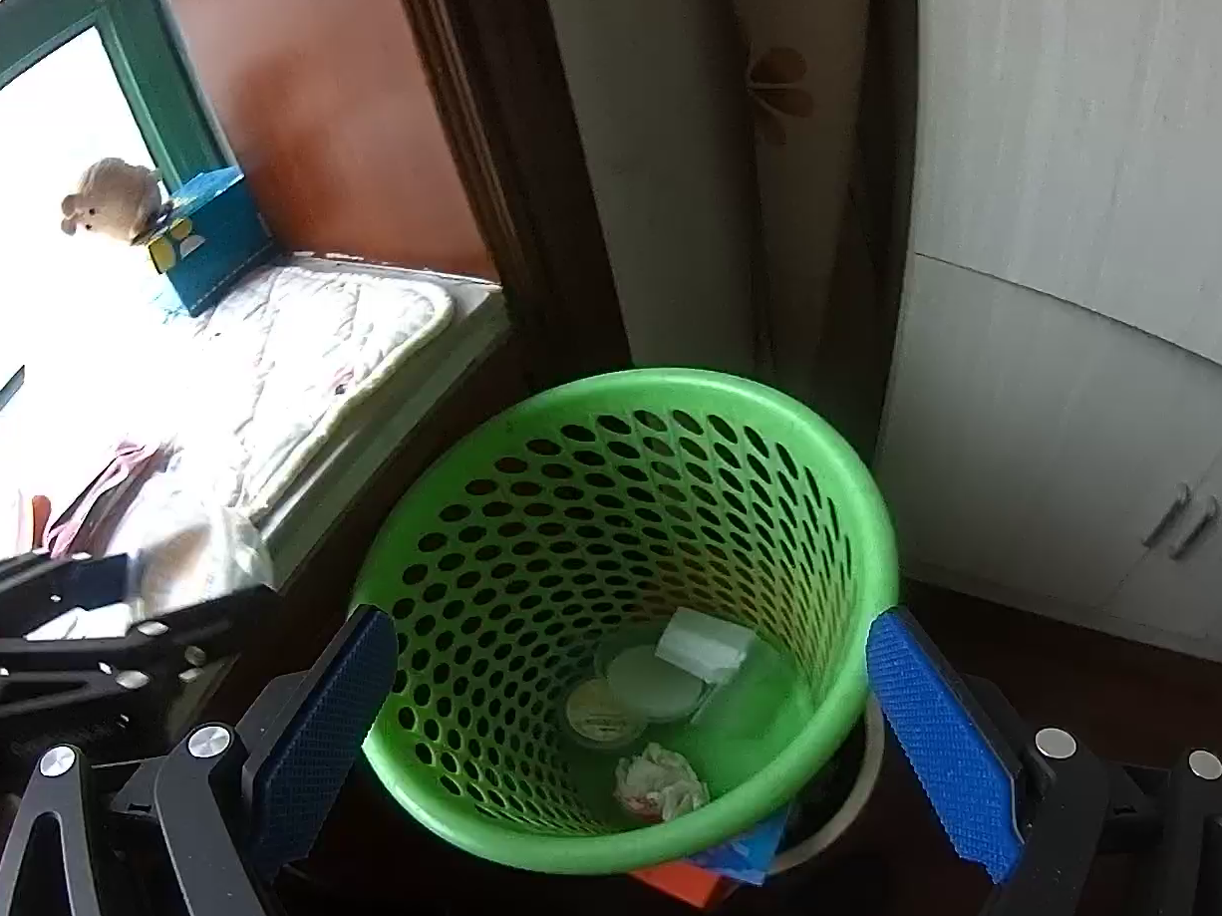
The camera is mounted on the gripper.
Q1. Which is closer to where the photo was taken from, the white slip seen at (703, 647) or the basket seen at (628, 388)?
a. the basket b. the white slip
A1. a

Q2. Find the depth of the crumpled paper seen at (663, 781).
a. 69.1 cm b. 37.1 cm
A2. b

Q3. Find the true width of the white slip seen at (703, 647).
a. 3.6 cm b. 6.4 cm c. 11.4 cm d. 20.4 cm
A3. b

